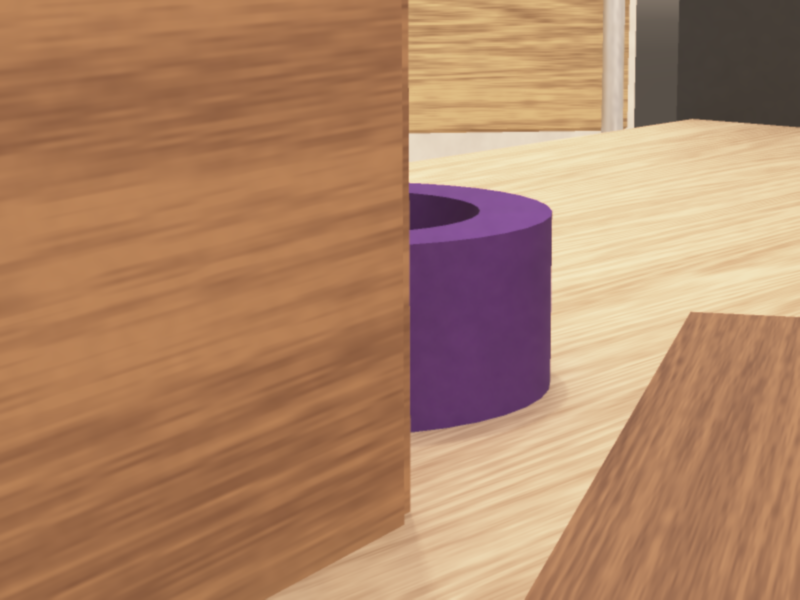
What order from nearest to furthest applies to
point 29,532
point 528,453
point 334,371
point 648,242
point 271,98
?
point 29,532
point 271,98
point 334,371
point 528,453
point 648,242

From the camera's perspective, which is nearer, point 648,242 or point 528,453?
point 528,453

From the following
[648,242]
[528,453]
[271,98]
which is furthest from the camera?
[648,242]

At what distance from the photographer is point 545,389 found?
1.679 feet

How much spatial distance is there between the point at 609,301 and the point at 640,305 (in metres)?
0.012

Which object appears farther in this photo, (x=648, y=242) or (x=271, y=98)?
(x=648, y=242)

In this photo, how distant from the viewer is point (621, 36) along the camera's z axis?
2.396 metres

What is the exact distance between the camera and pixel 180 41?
320 mm

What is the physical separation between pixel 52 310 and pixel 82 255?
11 millimetres

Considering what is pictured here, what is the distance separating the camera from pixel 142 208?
0.316 metres

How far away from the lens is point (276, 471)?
358 millimetres

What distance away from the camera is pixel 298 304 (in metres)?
0.359

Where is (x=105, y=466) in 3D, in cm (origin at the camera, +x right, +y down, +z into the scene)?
(-4.9, 2.8, 31.4)

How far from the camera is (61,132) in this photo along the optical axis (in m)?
0.296

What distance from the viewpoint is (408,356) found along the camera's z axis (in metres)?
0.404

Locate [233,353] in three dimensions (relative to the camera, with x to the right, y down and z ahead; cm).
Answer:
(-3.0, 1.0, 34.2)

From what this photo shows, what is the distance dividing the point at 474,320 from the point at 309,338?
0.391 ft

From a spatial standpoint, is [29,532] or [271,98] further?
[271,98]

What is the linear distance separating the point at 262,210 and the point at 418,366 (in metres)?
0.133

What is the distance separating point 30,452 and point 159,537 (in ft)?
0.129

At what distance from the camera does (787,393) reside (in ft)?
1.673

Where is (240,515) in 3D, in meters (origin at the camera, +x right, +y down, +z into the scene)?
(-0.030, 0.040, 0.349)

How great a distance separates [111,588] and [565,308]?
32.4cm
